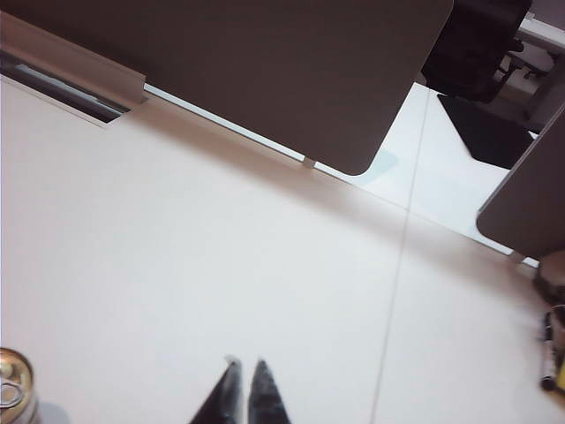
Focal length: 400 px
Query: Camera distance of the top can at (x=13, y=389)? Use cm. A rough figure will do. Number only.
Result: 25
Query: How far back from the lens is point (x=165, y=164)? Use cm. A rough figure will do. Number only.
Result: 62
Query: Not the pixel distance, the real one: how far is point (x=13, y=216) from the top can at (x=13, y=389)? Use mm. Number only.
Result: 289
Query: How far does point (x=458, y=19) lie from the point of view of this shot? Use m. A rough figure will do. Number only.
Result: 2.58
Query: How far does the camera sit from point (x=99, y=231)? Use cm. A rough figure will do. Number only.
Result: 49
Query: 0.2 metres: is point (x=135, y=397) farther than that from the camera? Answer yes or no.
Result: yes
